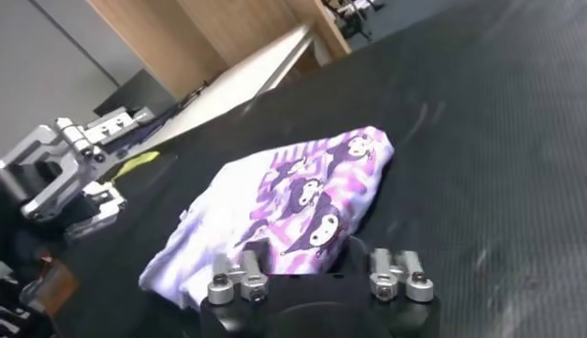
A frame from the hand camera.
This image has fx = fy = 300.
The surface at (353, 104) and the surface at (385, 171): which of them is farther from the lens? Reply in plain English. Farther: the surface at (353, 104)
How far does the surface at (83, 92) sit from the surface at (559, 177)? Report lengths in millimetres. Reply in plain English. Somewhere around 3748 millimetres.
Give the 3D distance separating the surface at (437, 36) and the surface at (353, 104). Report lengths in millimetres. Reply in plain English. About 140 millimetres.
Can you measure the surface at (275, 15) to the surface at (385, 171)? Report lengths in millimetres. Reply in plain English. The distance is about 1421 millimetres.
